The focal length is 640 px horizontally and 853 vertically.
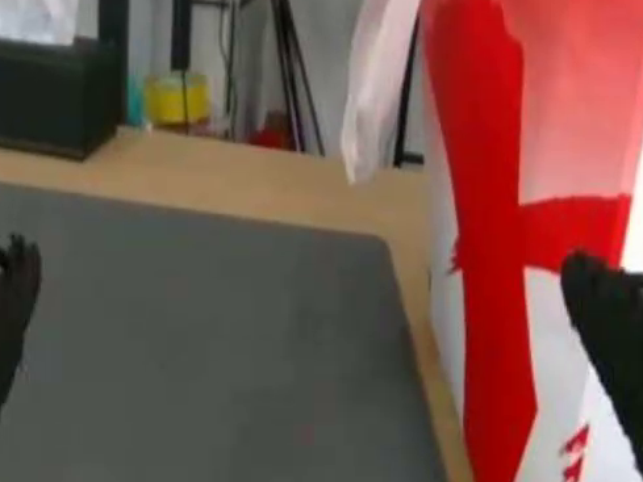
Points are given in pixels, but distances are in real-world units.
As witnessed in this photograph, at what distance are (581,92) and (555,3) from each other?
30 millimetres

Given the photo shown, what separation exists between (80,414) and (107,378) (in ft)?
0.116

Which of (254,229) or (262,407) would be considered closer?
(262,407)

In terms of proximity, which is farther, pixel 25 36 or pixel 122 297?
pixel 25 36

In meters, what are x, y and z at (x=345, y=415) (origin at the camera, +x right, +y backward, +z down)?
(0.015, -0.429, 0.088)

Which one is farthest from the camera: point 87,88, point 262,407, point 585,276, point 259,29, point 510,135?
point 259,29

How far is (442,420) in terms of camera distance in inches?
17.34

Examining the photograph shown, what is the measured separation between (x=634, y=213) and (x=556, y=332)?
0.159 ft

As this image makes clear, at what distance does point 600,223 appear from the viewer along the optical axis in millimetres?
267

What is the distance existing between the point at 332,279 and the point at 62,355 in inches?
9.66

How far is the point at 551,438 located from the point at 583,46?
0.410ft

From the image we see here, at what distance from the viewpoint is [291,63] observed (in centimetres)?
292.1

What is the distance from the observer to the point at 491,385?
1.052 feet

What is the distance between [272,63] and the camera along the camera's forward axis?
3037mm

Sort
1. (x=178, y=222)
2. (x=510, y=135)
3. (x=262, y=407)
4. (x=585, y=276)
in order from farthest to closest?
(x=178, y=222)
(x=262, y=407)
(x=510, y=135)
(x=585, y=276)

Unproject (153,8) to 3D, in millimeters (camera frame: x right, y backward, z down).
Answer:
(-361, -1345, -372)

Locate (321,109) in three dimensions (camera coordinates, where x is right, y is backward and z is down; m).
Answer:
(-0.008, -3.150, -0.476)

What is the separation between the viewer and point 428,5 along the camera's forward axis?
1.162 ft

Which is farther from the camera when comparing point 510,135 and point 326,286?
point 326,286

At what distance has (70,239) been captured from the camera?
0.565 meters

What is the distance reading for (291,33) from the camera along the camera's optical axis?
2.916m

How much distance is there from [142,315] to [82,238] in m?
0.130

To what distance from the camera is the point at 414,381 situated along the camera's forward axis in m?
0.473
